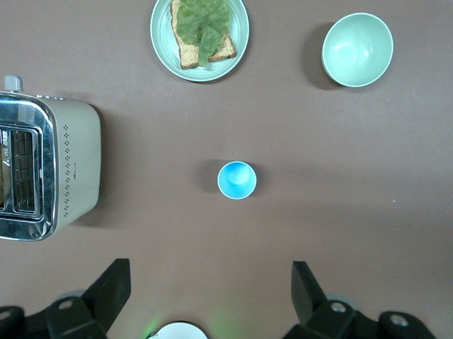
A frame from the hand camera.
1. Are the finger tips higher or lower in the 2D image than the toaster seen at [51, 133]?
Lower.
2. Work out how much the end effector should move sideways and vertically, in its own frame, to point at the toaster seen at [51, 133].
Left 27.8 cm, up 10.0 cm.
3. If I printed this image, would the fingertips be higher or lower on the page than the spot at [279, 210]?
Lower.
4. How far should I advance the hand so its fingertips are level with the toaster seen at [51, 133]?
28.6 cm.
